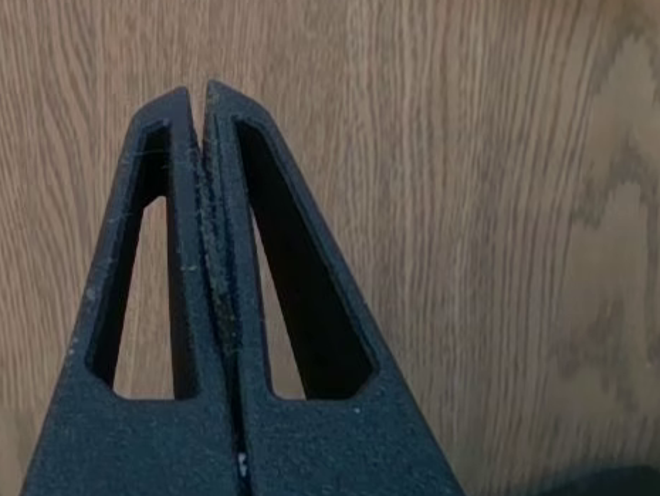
Which is farther away in this picture, the spot at pixel (198, 63) or the spot at pixel (480, 421)?
The farther one is the spot at pixel (480, 421).
What's the depth to the spot at pixel (619, 101)?
Roughly 50.9 cm.
Distance of the spot at pixel (398, 67) from the lens?
Roughly 48.0 cm from the viewpoint.
Distance, the spot at pixel (198, 63) to the spot at pixel (402, 43)?
Around 10.3 cm.
